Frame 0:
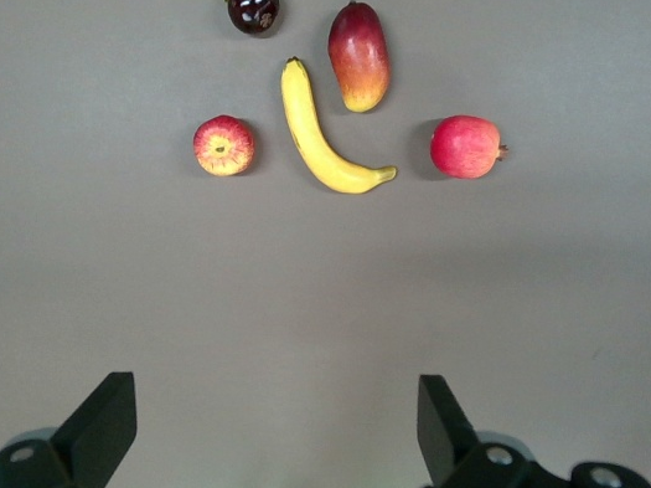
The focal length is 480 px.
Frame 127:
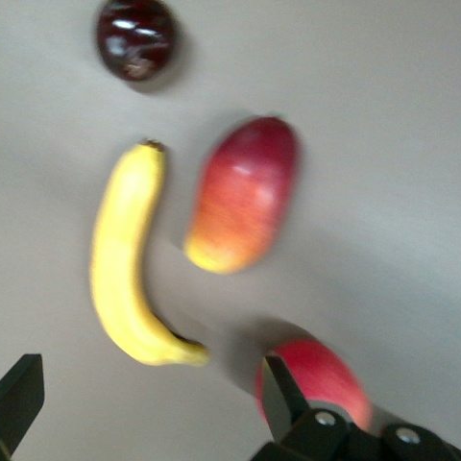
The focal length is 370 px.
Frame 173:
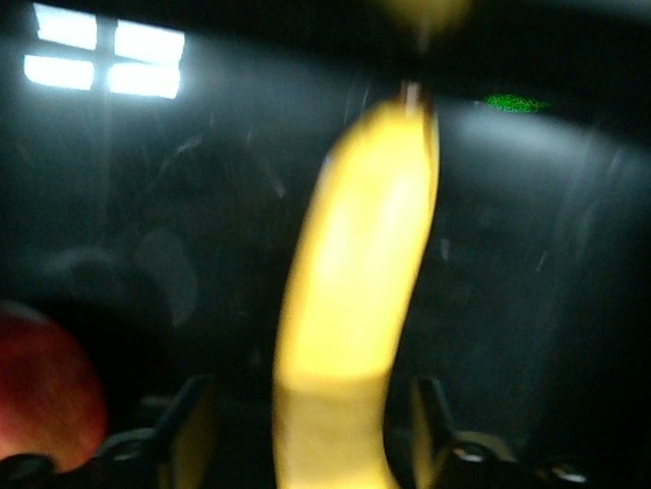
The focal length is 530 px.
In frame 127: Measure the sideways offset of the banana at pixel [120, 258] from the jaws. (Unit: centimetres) 3.3 cm to the left.
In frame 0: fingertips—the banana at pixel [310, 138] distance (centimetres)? The banana at pixel [310, 138] is 44.5 cm away.
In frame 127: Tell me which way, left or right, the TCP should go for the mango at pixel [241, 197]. Right.
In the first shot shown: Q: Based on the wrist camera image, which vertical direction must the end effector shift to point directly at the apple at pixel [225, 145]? I'd say up.
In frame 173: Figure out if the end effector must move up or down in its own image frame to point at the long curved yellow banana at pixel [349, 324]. Move the hand up.
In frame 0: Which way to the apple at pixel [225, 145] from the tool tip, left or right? Confirmed: left.
